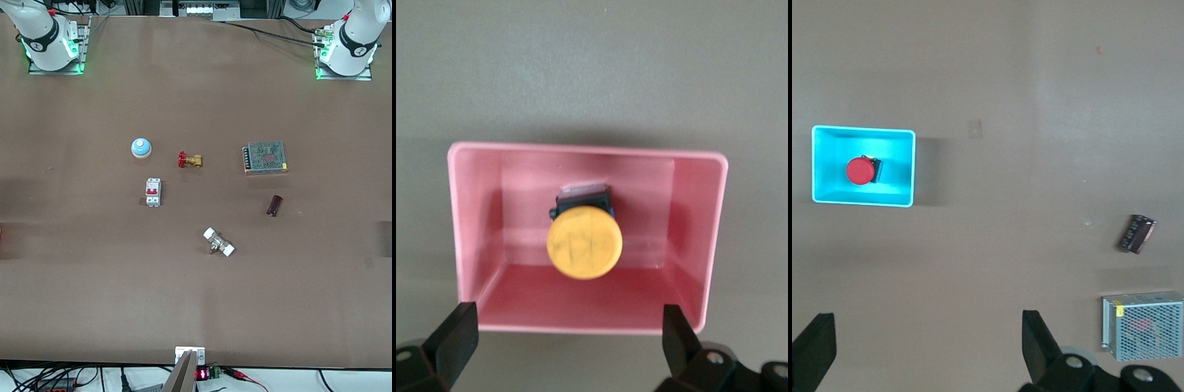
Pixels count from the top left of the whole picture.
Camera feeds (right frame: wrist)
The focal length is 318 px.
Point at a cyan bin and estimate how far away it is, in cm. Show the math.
Pixel: (821, 162)
Edges: (811, 164), (914, 169)
Apparent span = √((914 − 811)² + (169 − 164)²) = 103 px
Physical span ≈ 15.3 cm
Depth = focal length × physical span ÷ apparent span = 318 × 15.3 ÷ 103 = 47.2 cm
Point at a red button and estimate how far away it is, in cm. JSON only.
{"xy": [860, 172], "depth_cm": 43.4}
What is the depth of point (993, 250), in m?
0.53
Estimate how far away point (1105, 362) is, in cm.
55.9
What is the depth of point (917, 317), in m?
0.54
